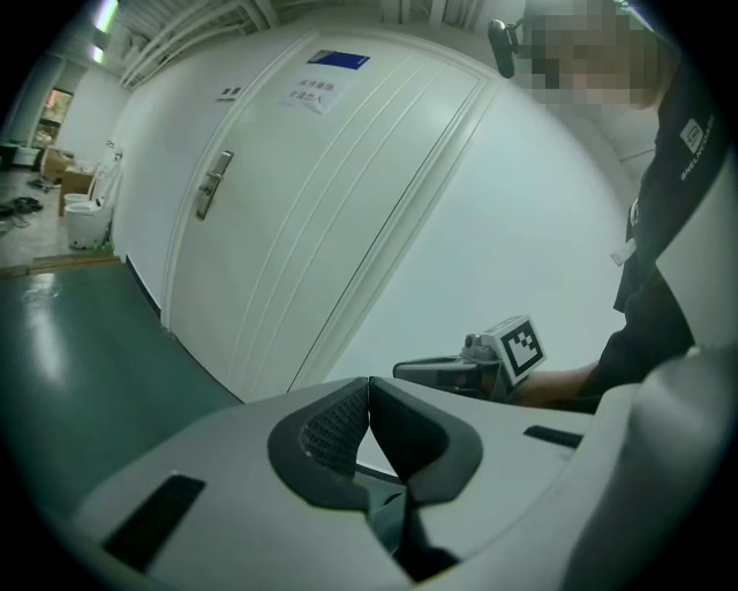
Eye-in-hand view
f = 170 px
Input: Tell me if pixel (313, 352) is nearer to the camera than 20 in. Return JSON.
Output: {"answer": false}
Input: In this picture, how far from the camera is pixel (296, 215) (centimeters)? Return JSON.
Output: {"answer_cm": 58.9}
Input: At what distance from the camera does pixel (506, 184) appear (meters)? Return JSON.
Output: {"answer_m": 0.495}
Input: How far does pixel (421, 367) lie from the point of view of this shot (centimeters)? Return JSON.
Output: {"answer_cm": 21.1}
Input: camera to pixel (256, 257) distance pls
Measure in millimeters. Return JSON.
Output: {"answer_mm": 627}
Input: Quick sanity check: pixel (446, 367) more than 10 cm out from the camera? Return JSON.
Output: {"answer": true}
